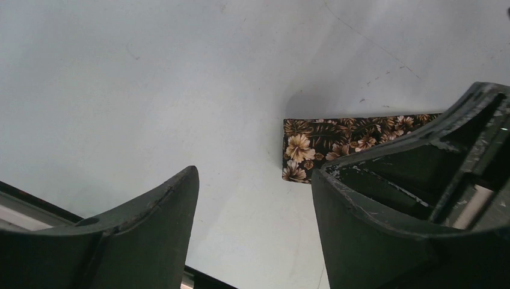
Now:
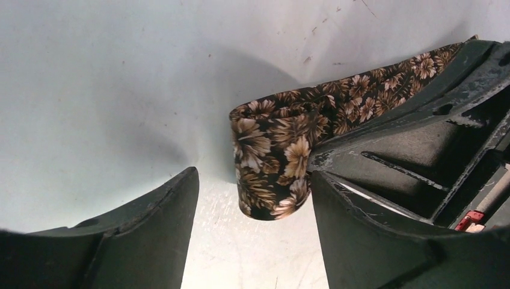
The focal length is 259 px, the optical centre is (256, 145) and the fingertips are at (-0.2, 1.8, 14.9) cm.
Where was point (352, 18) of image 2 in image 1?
[398, 78]
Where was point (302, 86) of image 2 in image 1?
[357, 116]
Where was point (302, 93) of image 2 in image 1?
[357, 121]
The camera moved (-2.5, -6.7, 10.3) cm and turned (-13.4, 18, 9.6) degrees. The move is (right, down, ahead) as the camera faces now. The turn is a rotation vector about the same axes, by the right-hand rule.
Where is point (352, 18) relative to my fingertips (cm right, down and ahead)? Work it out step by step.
Same point in image 1: (398, 78)
Lens distortion: small
Without the rotation = (398, 78) rotated by (13.4, -18, -9.6) degrees = (296, 3)
Disparity in x = 296 − 352 = -56 px
Pixels from centre = 296 − 256 = 40 px
Depth = (focal length × move right − pixels from centre × move ahead) / disparity = (259 × (-2.5) − 40 × 10.3) / (-56) = (-647.5 − 412) / (-56) = -1059.5 / (-56) = 18.9 cm
Right of the camera = (x − centre x) × depth / focal length = (352 − 256) × 18.9 / 259 = 7.0 cm
Down from the camera = (y − centre y) × depth / focal length = (18 − 145) × 18.9 / 259 = -9.3 cm
Offset = (right, down, depth) − fingertips = (7.0, -9.3, 18.9) − (-0.2, 1.8, 14.9) = (7.2, -11.1, 4.0) cm
Between the fingers? no
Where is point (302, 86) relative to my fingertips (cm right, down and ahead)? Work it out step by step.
Same point in image 1: (357, 116)
Lens distortion: small
Without the rotation = (357, 116) rotated by (13.4, -18, -9.6) degrees = (263, 46)
Disparity in y = 46 − 86 = -40 px
Pixels from centre = 46 − 145 = -99 px
Depth = (focal length × move down − pixels from centre × move ahead) / disparity = (259 × (-6.7) − (-99) × 10.3) / (-40) = (-1735.3 − (-1019.7)) / (-40) = -715.6 / (-40) = 17.9 cm
Right of the camera = (x − centre x) × depth / focal length = (302 − 256) × 17.9 / 259 = 3.2 cm
Down from the camera = (y − centre y) × depth / focal length = (86 − 145) × 17.9 / 259 = -4.1 cm
Offset = (right, down, depth) − fingertips = (3.2, -4.1, 17.9) − (-0.2, 1.8, 14.9) = (3.4, -5.9, 3.0) cm
Between the fingers? no
